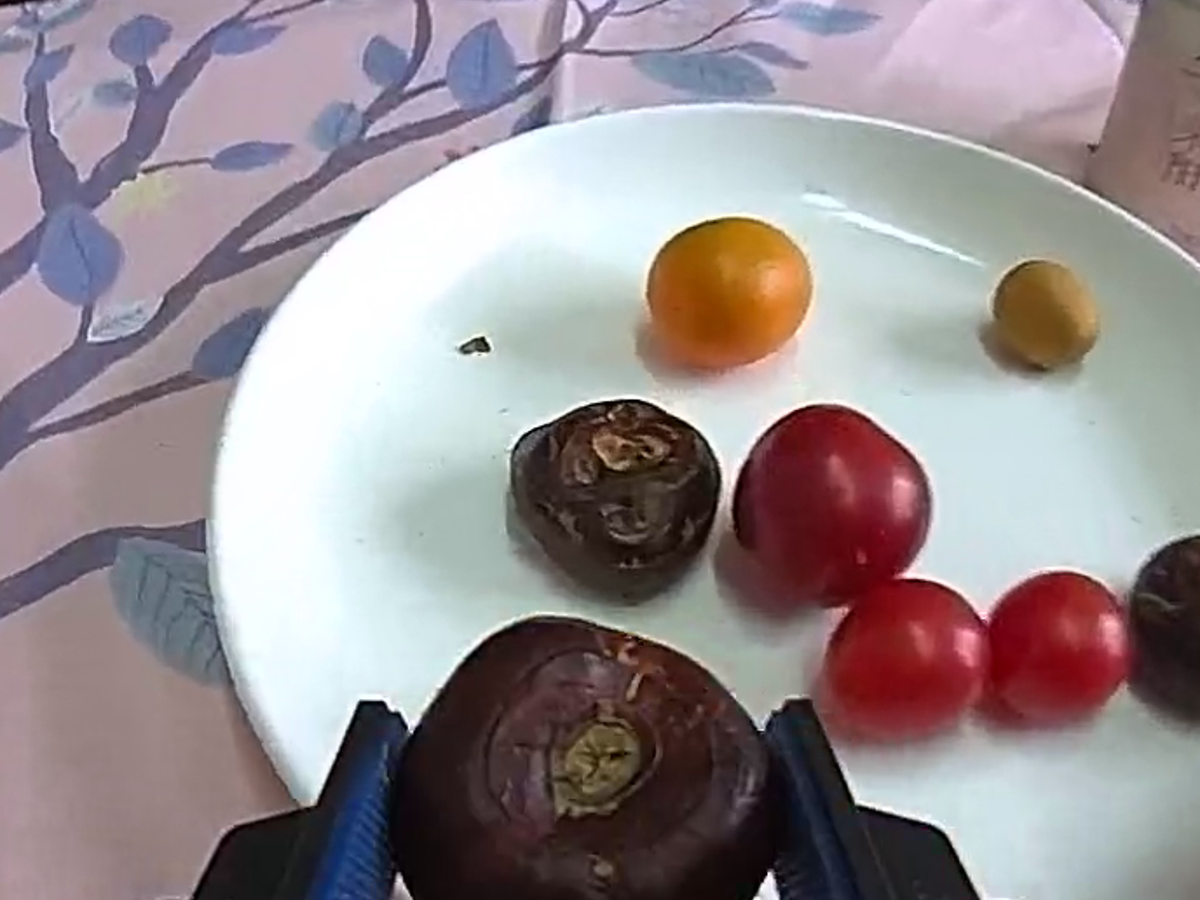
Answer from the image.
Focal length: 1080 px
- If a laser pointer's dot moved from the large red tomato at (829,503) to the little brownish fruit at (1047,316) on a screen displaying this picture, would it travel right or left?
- Right
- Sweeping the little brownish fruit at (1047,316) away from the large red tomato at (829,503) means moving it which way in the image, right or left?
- Right
